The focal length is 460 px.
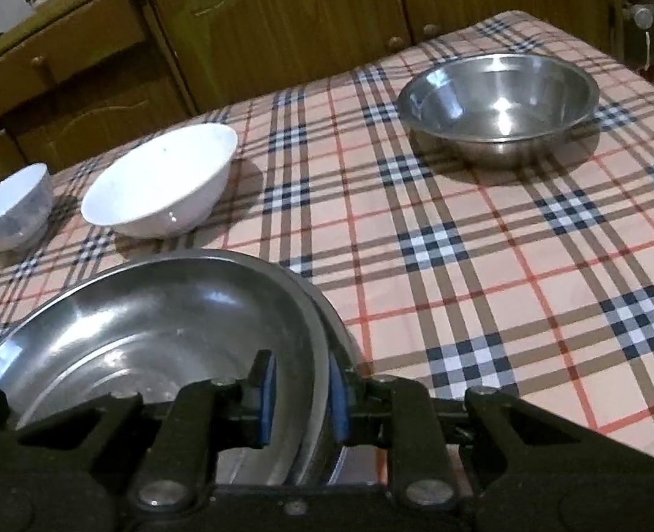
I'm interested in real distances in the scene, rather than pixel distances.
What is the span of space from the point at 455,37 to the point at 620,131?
0.341 meters

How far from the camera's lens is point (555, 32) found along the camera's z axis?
49.0cm

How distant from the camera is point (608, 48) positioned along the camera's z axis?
0.651 metres

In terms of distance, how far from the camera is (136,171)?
419mm

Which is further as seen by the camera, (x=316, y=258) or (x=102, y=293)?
(x=316, y=258)

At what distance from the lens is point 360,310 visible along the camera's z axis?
0.272m

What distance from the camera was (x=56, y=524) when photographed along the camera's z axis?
4.3cm

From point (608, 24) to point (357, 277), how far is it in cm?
72.7

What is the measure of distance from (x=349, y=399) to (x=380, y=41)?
678 millimetres

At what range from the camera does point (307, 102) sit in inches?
19.63

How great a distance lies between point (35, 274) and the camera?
0.413m

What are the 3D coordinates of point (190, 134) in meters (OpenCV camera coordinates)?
(-0.133, -0.129, 0.422)

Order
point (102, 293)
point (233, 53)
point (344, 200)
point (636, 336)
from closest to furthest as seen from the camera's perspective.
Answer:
point (636, 336) < point (102, 293) < point (344, 200) < point (233, 53)

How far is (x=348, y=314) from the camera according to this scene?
27.3cm

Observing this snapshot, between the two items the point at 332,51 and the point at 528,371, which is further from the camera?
the point at 332,51

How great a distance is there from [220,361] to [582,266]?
0.212 metres

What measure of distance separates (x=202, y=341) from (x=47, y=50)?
69.7 centimetres

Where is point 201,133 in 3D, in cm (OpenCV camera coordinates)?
(-12.0, -12.8, 41.5)

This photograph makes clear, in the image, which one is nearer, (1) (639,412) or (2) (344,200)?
(1) (639,412)

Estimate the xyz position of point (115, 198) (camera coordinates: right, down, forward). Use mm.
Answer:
(-199, -63, 396)

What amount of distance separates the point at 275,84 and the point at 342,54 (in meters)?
0.122

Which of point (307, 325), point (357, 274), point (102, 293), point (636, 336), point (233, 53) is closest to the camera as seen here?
point (307, 325)

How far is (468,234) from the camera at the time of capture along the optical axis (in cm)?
29.3
